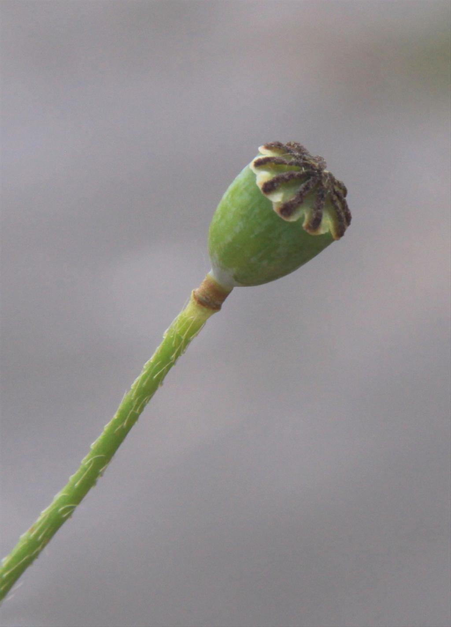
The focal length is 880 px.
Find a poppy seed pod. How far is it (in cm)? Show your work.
Pixel: (276, 217)
Endpoints: (216, 280), (325, 161)
Apparent size = √((325 - 216)² + (280 - 161)²) = 161 px
Physical size ≈ 1.4 cm
Distance from the camera = focal length · physical size / apparent size = 880 · 1.4 / 161 = 7.7 cm
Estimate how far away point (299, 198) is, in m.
0.076
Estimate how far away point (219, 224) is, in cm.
7.8
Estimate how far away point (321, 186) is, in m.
0.077
